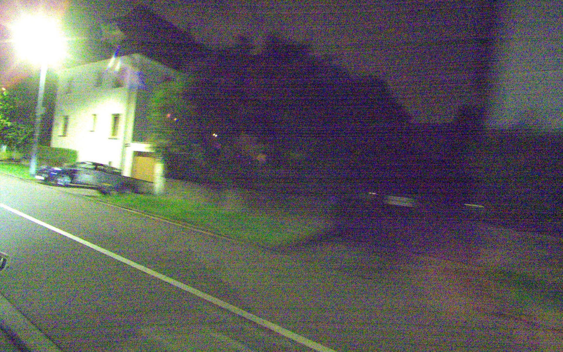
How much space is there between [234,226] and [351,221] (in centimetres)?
394

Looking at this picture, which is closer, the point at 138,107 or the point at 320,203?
the point at 320,203

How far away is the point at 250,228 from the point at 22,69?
3987 cm

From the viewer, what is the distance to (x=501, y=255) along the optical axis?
587 centimetres

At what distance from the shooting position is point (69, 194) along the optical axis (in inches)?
402

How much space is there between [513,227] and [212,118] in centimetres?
855

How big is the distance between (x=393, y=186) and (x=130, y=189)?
15638 mm

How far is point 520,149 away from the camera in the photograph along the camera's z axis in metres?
5.49

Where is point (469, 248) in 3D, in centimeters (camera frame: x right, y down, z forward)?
(474, 157, 733)

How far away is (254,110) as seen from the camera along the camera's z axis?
840 centimetres

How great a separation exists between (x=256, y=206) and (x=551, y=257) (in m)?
6.96

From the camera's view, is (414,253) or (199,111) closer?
(414,253)

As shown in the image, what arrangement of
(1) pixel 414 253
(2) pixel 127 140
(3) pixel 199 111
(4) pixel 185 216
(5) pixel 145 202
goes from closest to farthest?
(1) pixel 414 253 < (4) pixel 185 216 < (5) pixel 145 202 < (3) pixel 199 111 < (2) pixel 127 140

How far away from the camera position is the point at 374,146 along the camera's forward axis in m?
9.79

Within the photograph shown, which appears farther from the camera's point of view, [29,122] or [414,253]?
[29,122]

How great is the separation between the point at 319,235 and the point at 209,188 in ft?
15.3

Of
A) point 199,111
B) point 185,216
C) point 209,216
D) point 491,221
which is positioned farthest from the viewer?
point 199,111

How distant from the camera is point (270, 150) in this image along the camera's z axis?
875cm

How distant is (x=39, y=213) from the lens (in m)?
6.76

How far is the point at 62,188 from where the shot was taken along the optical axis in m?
11.5

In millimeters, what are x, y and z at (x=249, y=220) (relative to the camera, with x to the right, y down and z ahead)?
(-929, 978, 8085)

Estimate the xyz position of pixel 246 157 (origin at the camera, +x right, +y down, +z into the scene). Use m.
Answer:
(-1.21, -0.84, 9.65)

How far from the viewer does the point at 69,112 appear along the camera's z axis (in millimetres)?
20399
